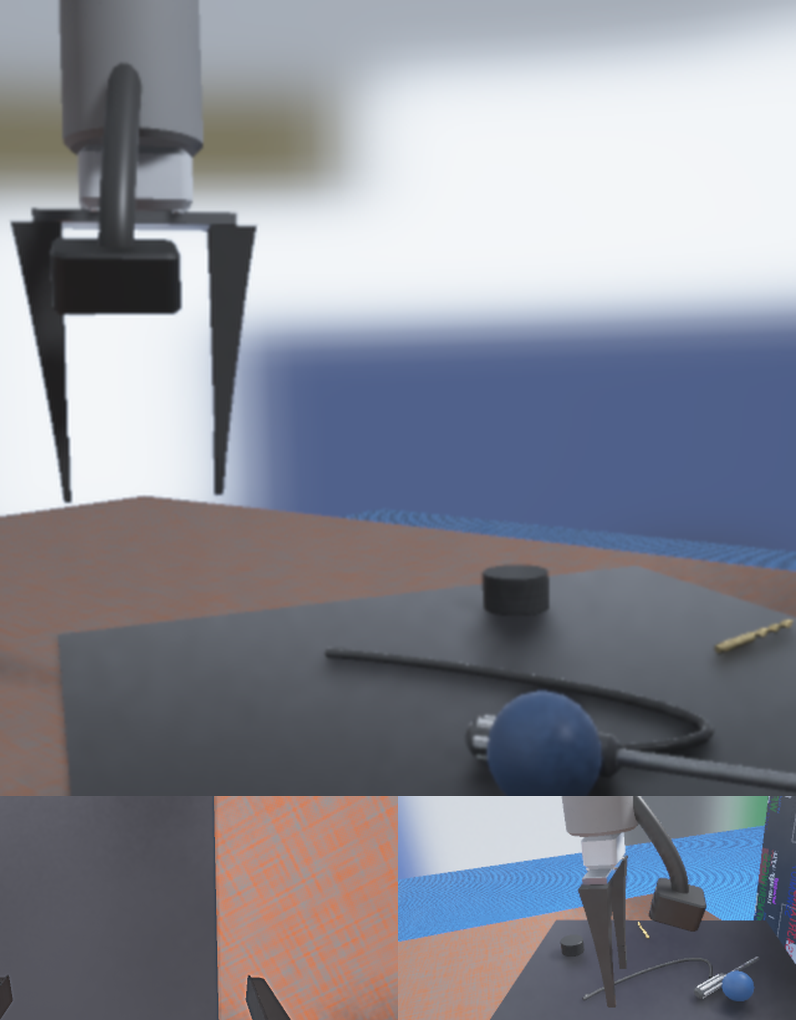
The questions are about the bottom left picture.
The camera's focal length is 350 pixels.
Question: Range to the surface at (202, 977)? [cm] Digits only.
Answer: 21.0

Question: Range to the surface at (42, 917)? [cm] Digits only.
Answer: 18.7

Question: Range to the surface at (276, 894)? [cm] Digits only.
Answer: 19.8

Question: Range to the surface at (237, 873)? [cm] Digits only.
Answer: 19.2

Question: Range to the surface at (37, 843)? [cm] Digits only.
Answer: 17.3

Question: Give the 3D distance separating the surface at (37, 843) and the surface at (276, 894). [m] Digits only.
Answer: 0.132

